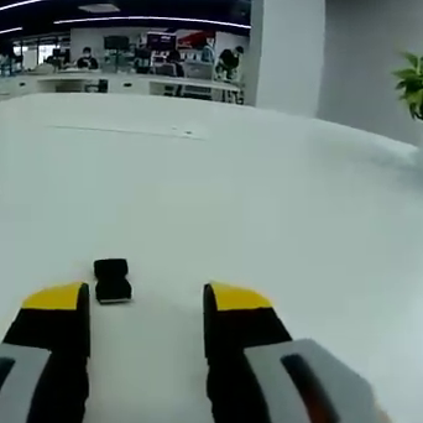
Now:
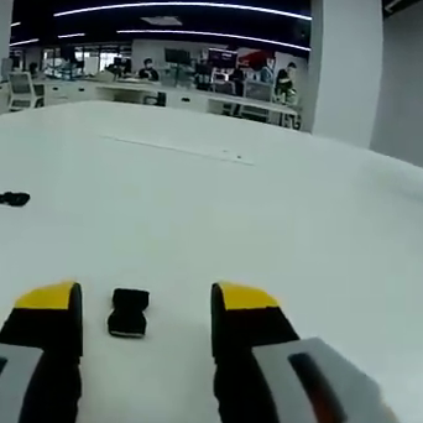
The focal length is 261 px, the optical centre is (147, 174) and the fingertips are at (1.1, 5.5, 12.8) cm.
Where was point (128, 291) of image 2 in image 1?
[106, 261]
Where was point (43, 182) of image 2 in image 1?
[3, 175]
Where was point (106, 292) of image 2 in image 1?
[88, 267]
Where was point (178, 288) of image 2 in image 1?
[156, 262]
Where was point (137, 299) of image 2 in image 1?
[117, 268]
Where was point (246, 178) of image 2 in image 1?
[201, 155]
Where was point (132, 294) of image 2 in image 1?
[111, 263]
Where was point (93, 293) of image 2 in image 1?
[74, 271]
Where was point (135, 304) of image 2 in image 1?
[115, 273]
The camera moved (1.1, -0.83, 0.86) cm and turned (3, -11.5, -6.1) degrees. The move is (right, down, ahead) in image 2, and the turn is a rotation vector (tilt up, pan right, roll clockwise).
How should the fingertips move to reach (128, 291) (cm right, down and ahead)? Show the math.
In image 1: (106, 261)
Lens distortion: large, but it has little effect on this depth
Corrected for the turn = (106, 261) rotated by (-3, 11.5, 6.1) degrees = (149, 273)
Disparity in x = 149 - 128 = 21 px
Pixels from centre = 149 - 147 = 2 px
Depth = (focal length * move right - pixels from centre * move ahead) / disparity = (261 * 1.1 - 2 * 0.86) / 21 = (287.1 - 1.72) / 21 = 285.38 / 21 = 13.6 cm
Right of the camera: about -1.1 cm
Down from the camera: about 6.6 cm
From the fingertips = (right, down, depth) - fingertips = (-1.1, 6.6, 13.6) - (1.1, 5.5, 12.8) = (-2.2, 1.1, 0.8) cm
Is that point where the fingertips would close? maybe
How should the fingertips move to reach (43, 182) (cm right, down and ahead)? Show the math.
In image 1: (3, 175)
Lens distortion: too large to triangulate
Depth by eye: about 28.6 cm
Right of the camera: about -12.0 cm
Down from the camera: about 0.9 cm
From the fingertips = (right, down, depth) - fingertips = (-12.0, 0.9, 28.6) - (1.1, 5.5, 12.8) = (-13.1, -4.6, 15.8) cm
Is that point where the fingertips would close? no
